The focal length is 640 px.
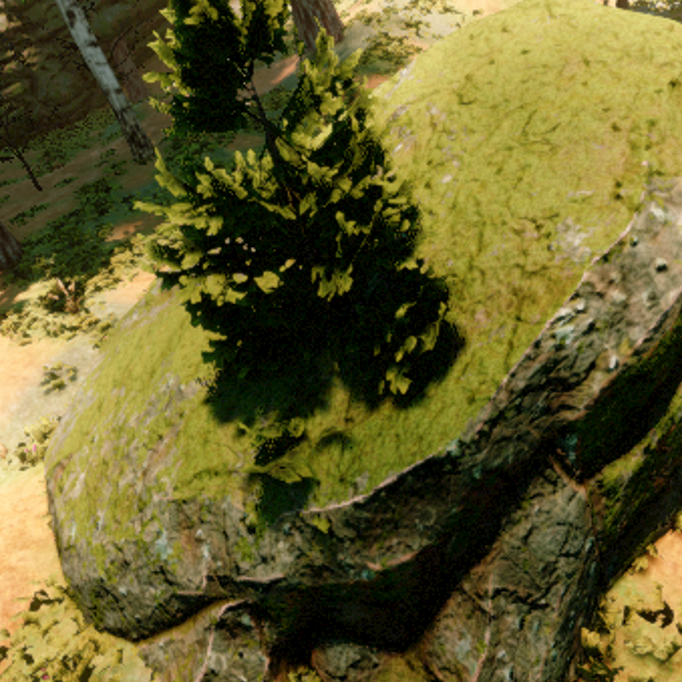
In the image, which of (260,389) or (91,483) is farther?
(91,483)

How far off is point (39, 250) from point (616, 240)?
52.2 ft

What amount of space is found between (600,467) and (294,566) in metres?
3.06

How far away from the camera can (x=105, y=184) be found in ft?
66.4

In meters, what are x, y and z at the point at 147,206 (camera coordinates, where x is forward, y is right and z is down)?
(5.68, -1.69, -1.19)

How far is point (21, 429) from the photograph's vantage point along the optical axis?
466 inches

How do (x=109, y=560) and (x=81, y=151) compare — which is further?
(x=81, y=151)

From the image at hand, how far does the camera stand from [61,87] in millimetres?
30589

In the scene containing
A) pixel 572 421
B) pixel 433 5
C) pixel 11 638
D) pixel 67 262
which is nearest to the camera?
pixel 572 421

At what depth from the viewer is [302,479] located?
6.17m

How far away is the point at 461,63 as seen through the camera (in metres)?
8.25

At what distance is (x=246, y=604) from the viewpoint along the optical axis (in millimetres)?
6716

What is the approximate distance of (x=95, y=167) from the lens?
23.0 metres

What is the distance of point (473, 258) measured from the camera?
6205 millimetres

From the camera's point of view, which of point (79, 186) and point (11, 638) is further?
point (79, 186)

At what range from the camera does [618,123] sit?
20.4 ft

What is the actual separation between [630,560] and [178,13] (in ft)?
22.7

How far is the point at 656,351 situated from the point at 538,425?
4.02ft

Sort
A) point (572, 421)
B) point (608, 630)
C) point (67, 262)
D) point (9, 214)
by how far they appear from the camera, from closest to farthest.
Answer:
point (572, 421)
point (608, 630)
point (67, 262)
point (9, 214)

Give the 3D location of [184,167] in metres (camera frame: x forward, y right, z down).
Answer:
(6.15, -1.49, -1.66)

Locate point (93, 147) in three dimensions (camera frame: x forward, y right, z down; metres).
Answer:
(26.51, -10.15, -7.98)

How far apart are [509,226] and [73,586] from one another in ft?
22.7

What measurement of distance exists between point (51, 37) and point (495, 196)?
3152 cm
